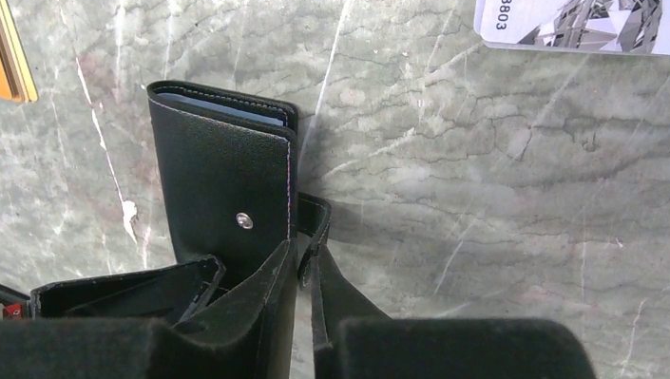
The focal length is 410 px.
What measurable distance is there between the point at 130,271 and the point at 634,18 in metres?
0.295

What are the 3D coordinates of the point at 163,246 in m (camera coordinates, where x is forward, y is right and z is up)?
(0.250, -0.106, -0.035)

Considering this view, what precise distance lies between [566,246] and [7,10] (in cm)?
29.0

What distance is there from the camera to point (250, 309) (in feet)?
0.270

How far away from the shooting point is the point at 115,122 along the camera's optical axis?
218mm

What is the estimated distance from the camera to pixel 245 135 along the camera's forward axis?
16.0cm

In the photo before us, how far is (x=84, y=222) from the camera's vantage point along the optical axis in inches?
10.84

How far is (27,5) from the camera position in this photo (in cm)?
20.5

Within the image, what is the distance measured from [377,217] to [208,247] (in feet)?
0.295

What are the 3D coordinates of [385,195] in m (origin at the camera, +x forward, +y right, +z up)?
(0.173, 0.021, -0.002)

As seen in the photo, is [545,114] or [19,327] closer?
[19,327]

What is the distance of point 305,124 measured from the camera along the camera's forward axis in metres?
0.173

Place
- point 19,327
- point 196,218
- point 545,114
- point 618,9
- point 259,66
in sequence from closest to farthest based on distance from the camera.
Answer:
point 19,327
point 618,9
point 545,114
point 259,66
point 196,218

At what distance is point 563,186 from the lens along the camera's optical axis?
0.144 metres

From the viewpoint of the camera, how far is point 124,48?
19.2cm

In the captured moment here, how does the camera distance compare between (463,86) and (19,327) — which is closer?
(19,327)

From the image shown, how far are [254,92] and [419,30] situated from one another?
0.240ft

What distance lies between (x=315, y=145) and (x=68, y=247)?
237 mm

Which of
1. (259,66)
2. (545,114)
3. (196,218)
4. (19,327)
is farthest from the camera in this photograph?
(196,218)

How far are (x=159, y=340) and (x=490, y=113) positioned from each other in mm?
135

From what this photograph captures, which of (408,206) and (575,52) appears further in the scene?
(408,206)

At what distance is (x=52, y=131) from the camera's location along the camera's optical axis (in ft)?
0.800

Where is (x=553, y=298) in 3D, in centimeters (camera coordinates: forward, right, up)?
(16.4, 8.6, -4.3)
